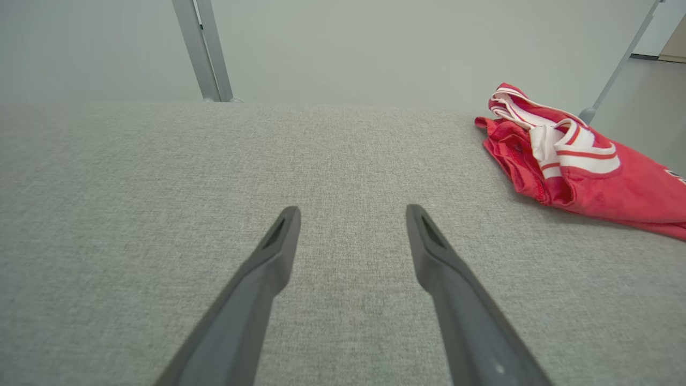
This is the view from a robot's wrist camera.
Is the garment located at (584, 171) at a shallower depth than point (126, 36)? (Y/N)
Y
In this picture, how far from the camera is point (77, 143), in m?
0.24 m
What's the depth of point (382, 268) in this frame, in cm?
15 cm
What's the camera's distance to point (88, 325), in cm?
12 cm
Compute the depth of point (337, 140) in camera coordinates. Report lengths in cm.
26 cm
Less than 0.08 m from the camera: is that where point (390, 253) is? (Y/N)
N
